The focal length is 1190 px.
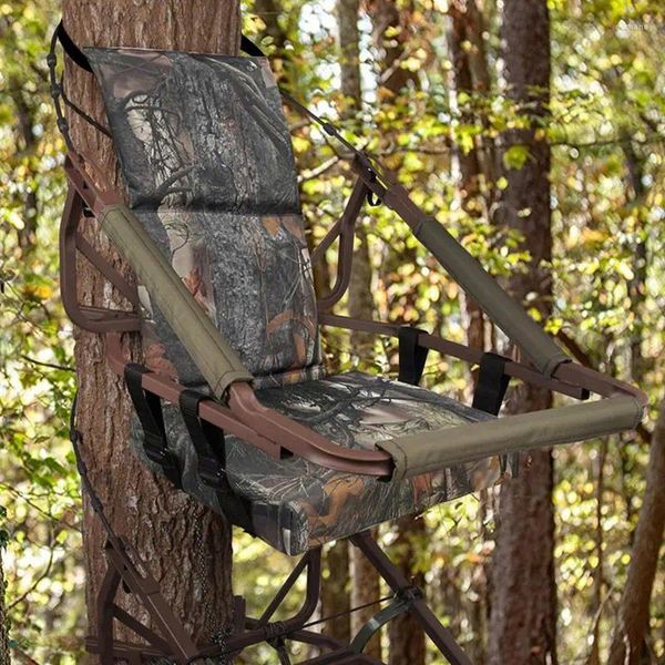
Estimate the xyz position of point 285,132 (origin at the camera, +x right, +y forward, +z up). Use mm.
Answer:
(-100, 2533, 427)

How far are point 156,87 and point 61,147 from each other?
8.55 ft

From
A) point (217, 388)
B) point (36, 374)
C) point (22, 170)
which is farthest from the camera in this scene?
point (22, 170)

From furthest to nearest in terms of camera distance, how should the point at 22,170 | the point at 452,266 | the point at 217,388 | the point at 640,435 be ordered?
1. the point at 640,435
2. the point at 22,170
3. the point at 452,266
4. the point at 217,388

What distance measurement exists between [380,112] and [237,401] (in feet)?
10.1

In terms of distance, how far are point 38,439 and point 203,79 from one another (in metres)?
1.46

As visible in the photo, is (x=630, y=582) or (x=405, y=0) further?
(x=405, y=0)

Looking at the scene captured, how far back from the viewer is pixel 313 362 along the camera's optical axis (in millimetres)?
2482

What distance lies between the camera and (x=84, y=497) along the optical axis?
2.46m

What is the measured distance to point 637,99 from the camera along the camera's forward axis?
5301 mm

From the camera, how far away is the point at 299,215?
8.38 ft

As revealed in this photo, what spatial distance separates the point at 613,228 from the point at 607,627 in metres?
2.50

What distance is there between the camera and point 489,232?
4.65m

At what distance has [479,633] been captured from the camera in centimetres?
688

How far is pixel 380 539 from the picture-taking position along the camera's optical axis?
6883 millimetres

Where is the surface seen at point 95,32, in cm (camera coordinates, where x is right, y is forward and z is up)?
(-48, 239, 60)

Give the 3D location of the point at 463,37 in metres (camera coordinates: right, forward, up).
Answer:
(0.68, 6.18, 1.54)

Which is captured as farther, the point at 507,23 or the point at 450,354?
the point at 507,23

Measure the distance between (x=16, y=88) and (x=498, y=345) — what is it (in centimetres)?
243

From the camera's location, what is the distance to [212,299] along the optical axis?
228 cm

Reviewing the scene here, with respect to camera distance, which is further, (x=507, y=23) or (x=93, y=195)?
(x=507, y=23)

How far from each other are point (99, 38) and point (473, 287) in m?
0.90

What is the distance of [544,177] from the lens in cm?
525
